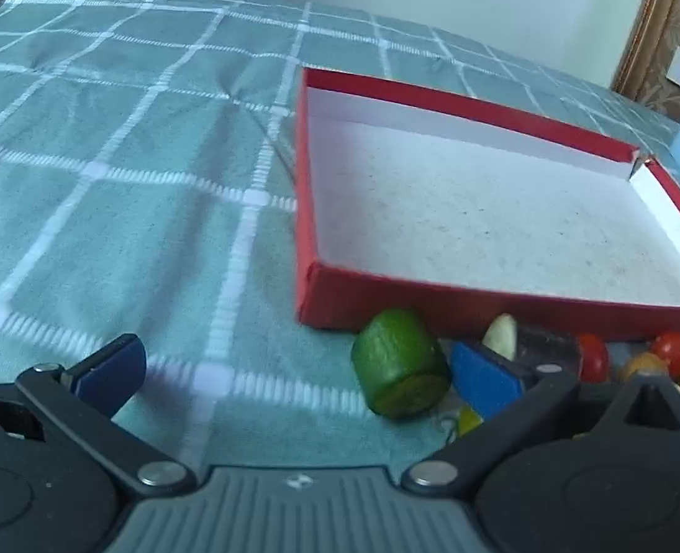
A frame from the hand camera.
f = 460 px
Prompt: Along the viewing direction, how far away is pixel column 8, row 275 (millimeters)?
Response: 156 millimeters.

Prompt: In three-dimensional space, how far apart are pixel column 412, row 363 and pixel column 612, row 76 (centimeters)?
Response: 109.4 centimeters.

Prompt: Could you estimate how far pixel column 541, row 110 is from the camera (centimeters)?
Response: 45.0 centimeters.

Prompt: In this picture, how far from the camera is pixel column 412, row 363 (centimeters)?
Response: 14.8 centimeters.

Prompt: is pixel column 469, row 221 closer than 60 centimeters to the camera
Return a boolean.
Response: True

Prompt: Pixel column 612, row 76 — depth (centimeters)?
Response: 89.2 centimeters.

